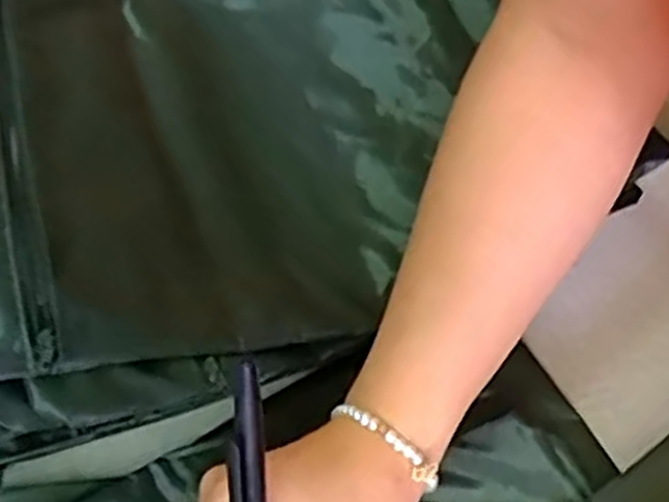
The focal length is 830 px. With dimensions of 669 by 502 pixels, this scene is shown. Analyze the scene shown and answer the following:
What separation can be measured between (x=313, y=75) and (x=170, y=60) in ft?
0.259

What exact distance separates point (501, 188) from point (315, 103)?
0.463 feet

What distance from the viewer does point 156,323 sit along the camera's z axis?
1.138 feet

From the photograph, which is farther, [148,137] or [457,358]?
[148,137]

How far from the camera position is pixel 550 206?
13.45 inches

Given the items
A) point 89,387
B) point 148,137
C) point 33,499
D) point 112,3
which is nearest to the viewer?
point 89,387

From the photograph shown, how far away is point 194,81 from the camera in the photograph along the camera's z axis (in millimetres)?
453

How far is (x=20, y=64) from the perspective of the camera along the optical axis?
1.370ft

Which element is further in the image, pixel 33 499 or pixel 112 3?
pixel 112 3

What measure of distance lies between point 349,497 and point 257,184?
17.0 cm

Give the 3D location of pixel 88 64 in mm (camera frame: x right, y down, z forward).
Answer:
(-127, -96, 434)

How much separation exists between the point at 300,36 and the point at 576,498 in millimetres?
288

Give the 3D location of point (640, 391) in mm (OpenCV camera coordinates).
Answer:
(149, 69, 400)

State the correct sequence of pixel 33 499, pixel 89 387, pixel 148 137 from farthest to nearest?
pixel 148 137
pixel 33 499
pixel 89 387

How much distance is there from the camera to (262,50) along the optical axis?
18.48 inches

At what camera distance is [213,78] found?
18.02 inches

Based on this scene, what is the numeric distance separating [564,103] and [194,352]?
0.183 metres

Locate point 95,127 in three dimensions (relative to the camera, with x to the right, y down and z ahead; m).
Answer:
(-0.117, -0.060, 0.409)

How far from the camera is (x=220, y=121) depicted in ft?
1.423

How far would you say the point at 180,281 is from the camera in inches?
14.31

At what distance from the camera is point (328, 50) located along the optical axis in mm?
468

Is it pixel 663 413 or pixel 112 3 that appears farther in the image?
pixel 112 3

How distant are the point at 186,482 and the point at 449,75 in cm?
24.6
